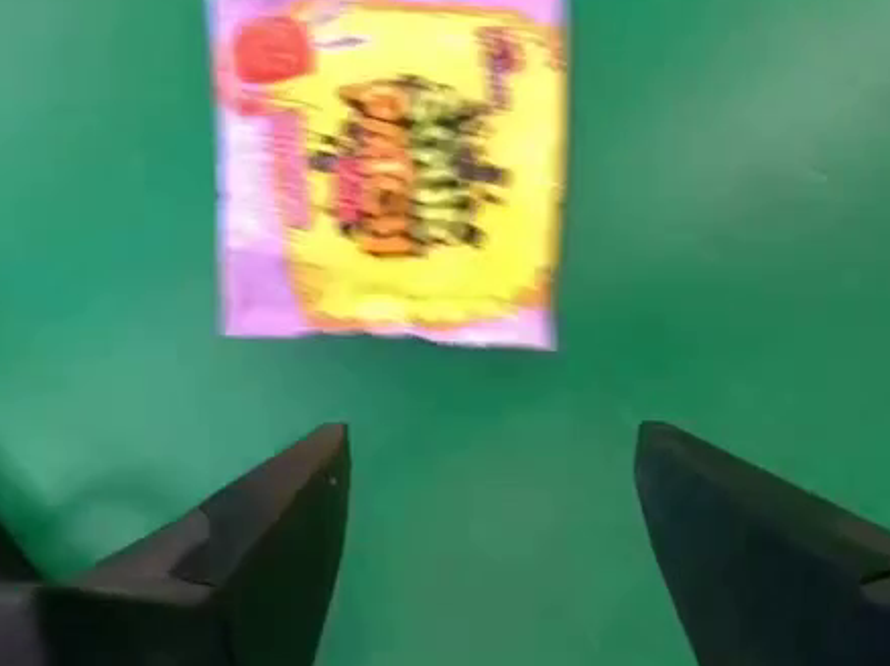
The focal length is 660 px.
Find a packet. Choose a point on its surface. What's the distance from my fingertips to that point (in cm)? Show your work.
Where the fingertips would meet: at (502, 455), depth ≈ 11.0 cm
Packet: at (389, 92), depth ≈ 14.0 cm
Ahead = object depth - fingertip depth = 14.0 - 11.0 = 3.0 cm
Right of the fingertips ≈ -2.1 cm
Down from the fingertips ≈ -7.2 cm
Total distance = √(ahead² + right² + down²) = √(3.0² + (-2.1)² + (-7.2)²) = 8.1 cm
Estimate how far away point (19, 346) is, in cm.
17.5
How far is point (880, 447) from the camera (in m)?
0.157
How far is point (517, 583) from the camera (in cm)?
17.2
